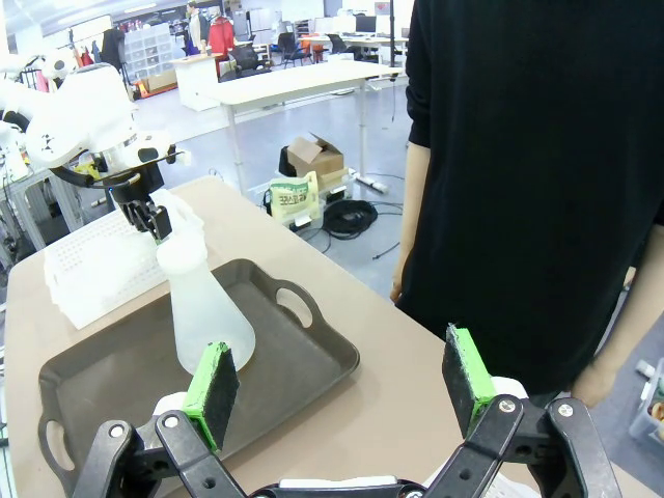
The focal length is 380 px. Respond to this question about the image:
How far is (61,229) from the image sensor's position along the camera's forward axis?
2.058m

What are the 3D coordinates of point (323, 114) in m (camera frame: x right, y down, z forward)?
(-0.111, -1.689, 4.238)

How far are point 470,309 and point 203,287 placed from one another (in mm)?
350

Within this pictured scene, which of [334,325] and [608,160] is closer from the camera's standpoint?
[608,160]

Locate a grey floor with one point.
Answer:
(312, 125)

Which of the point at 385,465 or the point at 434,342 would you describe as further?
the point at 434,342

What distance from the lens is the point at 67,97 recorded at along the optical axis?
0.385 metres

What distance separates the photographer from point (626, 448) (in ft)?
3.180

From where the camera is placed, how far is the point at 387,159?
299.7 centimetres

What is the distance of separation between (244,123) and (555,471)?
178.90 inches

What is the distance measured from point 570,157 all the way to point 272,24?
22.087ft

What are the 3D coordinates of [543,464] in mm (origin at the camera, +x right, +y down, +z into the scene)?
(58, 57, 81)

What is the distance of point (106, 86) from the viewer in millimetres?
412

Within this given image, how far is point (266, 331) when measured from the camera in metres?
0.497

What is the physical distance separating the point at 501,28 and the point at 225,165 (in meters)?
3.174

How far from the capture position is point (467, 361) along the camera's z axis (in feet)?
0.370

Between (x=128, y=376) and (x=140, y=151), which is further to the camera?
(x=140, y=151)

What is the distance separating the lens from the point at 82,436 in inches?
14.12
